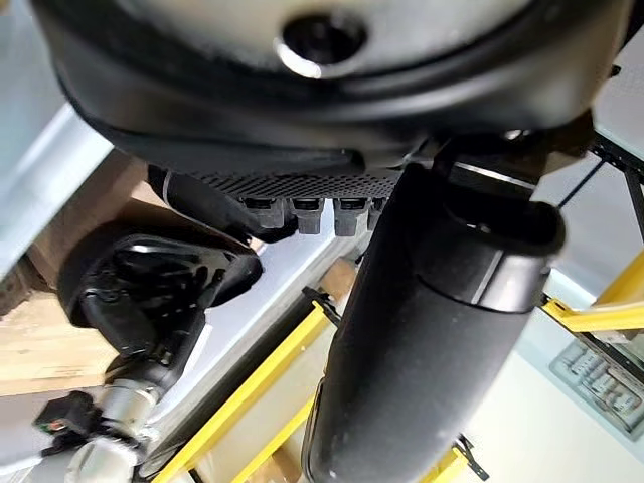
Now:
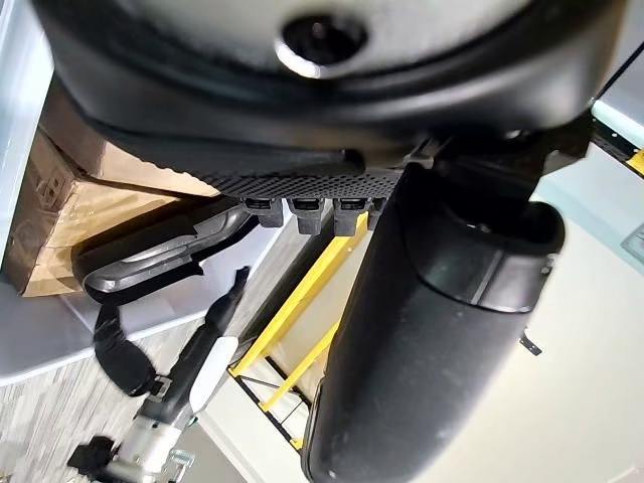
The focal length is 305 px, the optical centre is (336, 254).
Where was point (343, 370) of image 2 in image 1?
on the gripper
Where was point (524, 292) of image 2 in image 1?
on the gripper
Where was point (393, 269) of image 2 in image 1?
on the gripper
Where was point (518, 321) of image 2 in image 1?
on the gripper
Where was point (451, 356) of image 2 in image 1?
on the gripper
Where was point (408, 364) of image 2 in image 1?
on the gripper
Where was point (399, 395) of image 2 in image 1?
on the gripper
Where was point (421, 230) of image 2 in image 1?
on the gripper
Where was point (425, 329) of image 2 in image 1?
on the gripper
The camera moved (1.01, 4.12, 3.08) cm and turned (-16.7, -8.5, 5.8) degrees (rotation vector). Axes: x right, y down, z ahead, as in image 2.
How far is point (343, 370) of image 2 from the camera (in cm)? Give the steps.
Match in image 1: it moves with the camera, so can't triangulate
Estimated depth ~ 8.4 cm
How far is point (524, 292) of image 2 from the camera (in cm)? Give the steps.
Match in image 1: it moves with the camera, so can't triangulate
Estimated depth ~ 6.1 cm
